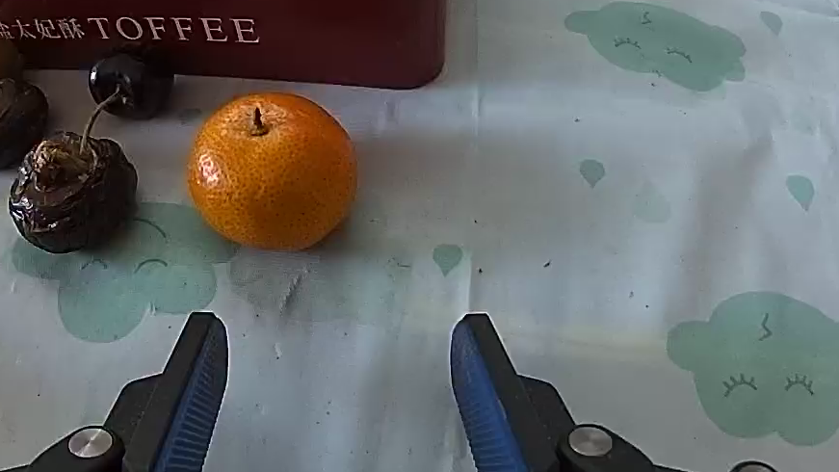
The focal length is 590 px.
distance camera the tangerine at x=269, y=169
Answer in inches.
Looking through the camera, the tangerine at x=269, y=169 is about 5.3 in away.

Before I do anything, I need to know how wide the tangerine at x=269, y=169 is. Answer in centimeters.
The tangerine at x=269, y=169 is approximately 4.1 cm in width.

